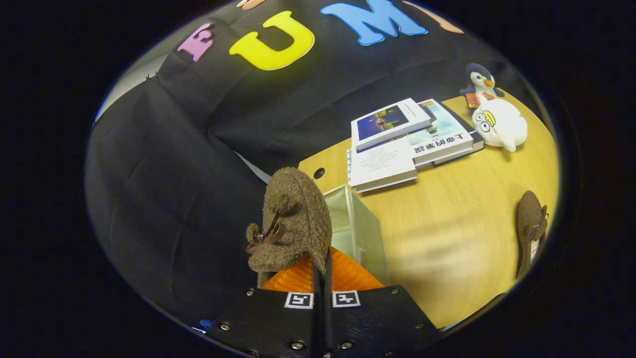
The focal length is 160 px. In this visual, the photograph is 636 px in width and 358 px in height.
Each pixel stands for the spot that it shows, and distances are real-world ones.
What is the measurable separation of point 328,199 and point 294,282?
217 millimetres

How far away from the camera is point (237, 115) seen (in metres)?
0.648

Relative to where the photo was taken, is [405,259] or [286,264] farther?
[405,259]

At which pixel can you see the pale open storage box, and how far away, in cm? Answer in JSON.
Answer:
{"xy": [359, 228], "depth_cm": 22.3}

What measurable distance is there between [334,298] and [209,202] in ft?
2.650

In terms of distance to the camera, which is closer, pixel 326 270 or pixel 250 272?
pixel 326 270

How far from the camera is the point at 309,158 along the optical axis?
761mm

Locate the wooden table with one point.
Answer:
(461, 233)

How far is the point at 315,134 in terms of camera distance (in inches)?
28.37

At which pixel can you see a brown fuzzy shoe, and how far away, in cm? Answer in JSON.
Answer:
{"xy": [290, 223], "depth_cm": 12.4}

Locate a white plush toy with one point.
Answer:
[499,124]

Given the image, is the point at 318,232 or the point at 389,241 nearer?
the point at 318,232

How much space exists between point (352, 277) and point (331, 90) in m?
0.674

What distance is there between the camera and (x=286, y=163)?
2.915ft

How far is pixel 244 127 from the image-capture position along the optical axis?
70.5 cm

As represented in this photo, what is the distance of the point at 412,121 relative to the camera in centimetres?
34.8

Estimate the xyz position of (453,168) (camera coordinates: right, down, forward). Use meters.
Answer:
(0.320, -0.046, 0.302)

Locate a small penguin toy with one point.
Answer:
(480, 82)

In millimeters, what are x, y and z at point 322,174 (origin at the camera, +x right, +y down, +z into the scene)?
(-2, -46, 626)

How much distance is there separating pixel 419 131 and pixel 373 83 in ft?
1.077

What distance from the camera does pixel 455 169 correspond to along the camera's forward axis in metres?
0.297

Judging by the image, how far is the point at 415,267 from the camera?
0.245m
